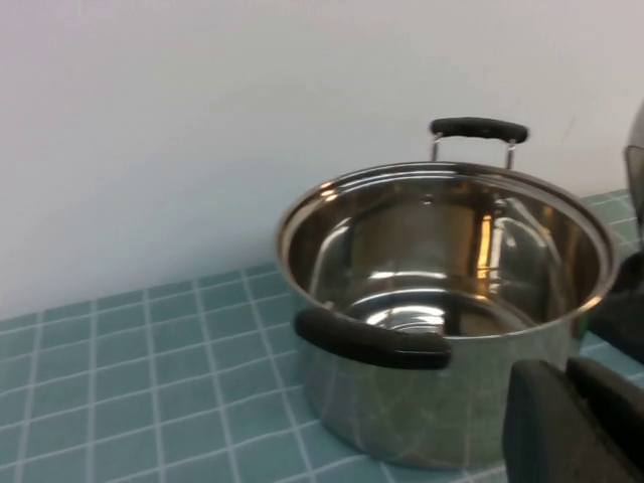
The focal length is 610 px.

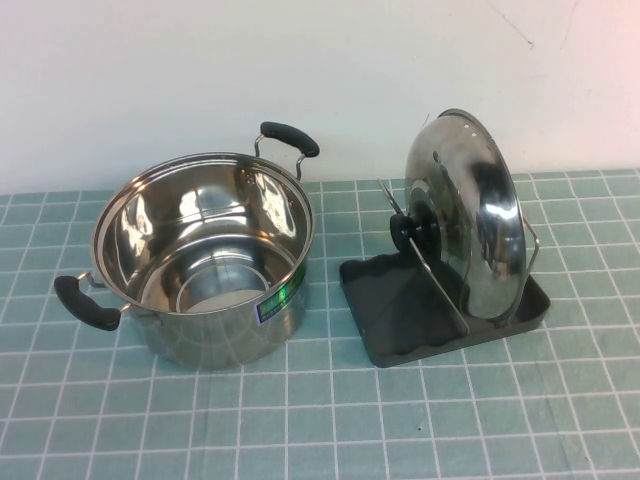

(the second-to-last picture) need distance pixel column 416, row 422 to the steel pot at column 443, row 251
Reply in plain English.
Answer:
20.9 cm
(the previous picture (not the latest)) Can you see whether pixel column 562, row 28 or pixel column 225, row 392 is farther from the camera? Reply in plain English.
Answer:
It's pixel column 562, row 28.
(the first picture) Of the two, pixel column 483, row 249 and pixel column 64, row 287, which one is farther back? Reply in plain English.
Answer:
The more distant is pixel column 64, row 287.
